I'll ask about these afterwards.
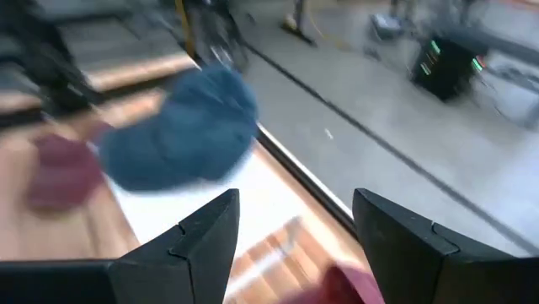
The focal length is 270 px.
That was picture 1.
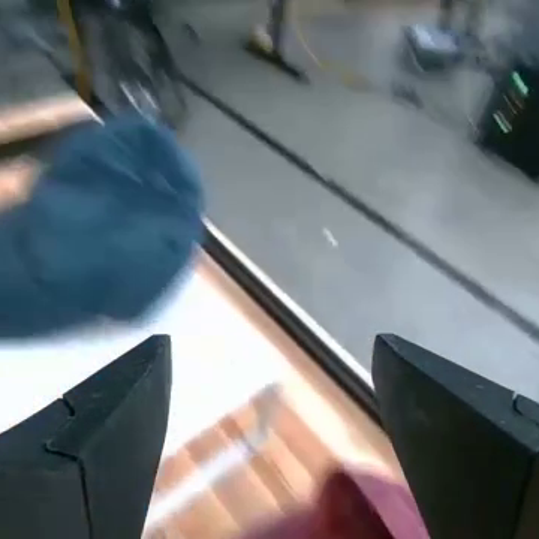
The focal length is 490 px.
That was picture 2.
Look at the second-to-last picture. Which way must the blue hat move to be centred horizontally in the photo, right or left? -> Right
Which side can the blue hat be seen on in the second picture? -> Left
